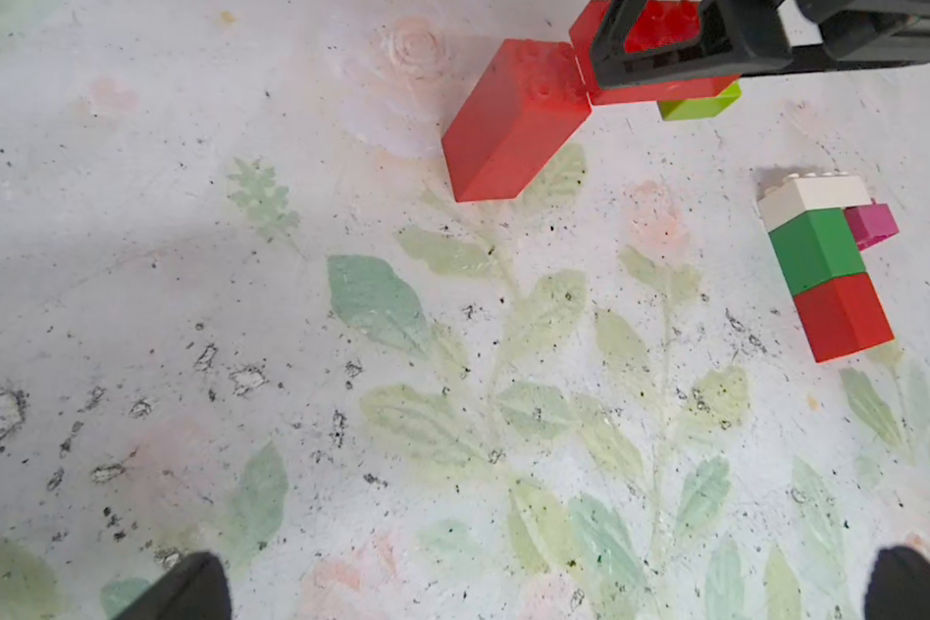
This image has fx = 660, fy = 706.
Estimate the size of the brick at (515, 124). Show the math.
True span ≈ 8.4 cm
Edges: (466, 201), (568, 44)
Span in the image = √((568 − 466)² + (201 − 44)²) = 187 px
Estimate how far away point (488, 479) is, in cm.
26.6
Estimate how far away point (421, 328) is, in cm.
27.8
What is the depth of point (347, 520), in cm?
23.7
